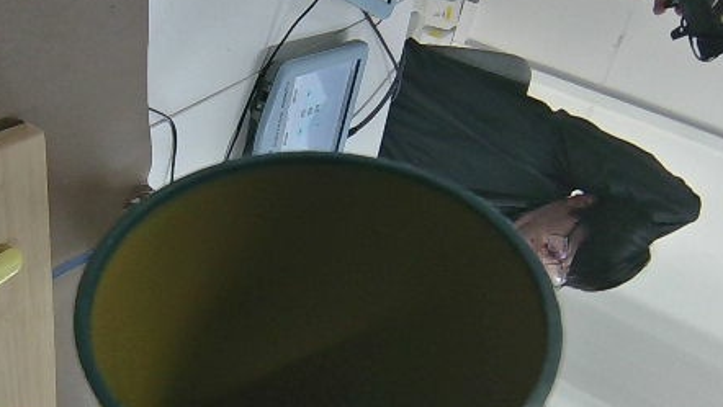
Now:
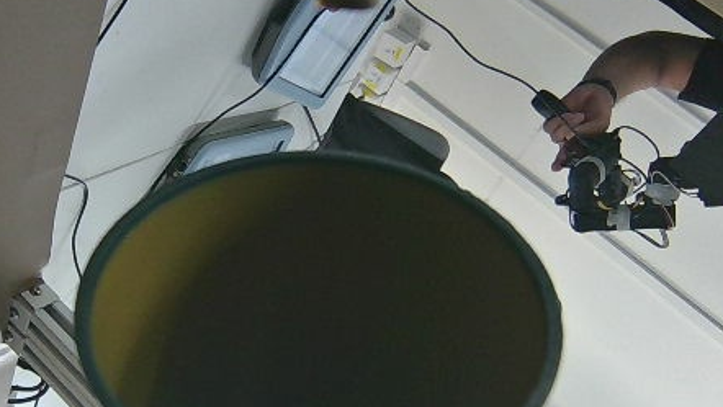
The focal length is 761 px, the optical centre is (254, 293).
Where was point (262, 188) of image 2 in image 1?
moved
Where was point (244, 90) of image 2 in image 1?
out of view
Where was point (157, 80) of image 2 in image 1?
out of view
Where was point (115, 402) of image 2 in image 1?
on the gripper
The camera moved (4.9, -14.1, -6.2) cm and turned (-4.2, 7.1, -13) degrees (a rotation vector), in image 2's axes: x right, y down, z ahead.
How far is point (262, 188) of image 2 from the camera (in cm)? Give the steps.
In image 1: it moved, so can't triangulate
Depth ≈ 15.3 cm
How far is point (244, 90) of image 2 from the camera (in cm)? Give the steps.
In image 1: out of view, so can't triangulate
Depth ≈ 92.0 cm
